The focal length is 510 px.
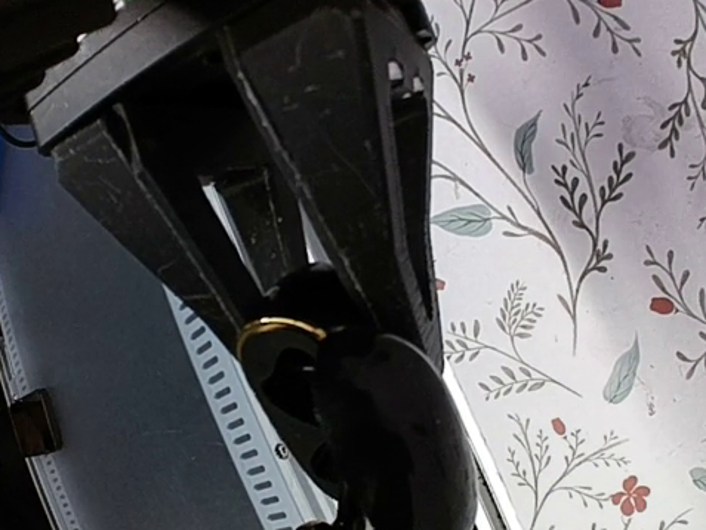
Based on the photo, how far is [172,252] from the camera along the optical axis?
9.0cm

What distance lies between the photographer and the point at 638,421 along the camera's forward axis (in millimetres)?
187

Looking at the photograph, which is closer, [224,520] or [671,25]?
[671,25]

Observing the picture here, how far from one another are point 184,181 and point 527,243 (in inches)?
6.41

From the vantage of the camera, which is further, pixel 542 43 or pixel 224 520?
pixel 224 520

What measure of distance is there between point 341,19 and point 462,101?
174mm

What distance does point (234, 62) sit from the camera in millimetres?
69

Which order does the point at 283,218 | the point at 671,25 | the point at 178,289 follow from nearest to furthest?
the point at 178,289 < the point at 283,218 < the point at 671,25

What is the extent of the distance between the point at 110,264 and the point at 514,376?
322 mm

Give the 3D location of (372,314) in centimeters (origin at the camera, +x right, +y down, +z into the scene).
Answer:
(0.3, 0.9, 8.8)

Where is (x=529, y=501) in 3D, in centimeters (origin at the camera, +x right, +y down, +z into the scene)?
(8.6, 11.1, 21.3)

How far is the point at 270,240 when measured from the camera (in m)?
0.125

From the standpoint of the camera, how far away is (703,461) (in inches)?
6.68

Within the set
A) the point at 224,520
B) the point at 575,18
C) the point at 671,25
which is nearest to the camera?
the point at 671,25

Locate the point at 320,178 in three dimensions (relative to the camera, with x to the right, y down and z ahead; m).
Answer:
(-0.005, -0.013, 0.077)

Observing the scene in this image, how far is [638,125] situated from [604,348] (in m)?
0.095

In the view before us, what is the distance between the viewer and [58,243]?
0.437 m

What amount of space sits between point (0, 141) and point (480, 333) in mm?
609

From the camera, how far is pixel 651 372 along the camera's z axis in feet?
0.604

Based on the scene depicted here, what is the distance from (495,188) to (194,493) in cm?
30.1

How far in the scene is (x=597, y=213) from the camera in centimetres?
19.6

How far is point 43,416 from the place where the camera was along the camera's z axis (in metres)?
0.465

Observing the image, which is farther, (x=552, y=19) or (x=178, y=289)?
(x=552, y=19)
